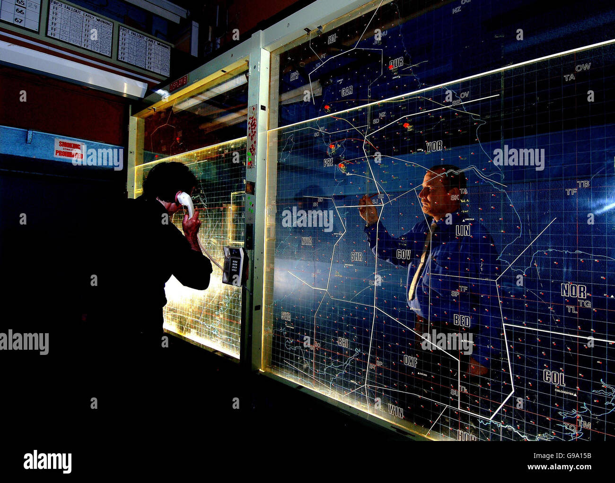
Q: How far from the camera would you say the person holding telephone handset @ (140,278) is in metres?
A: 1.69 m
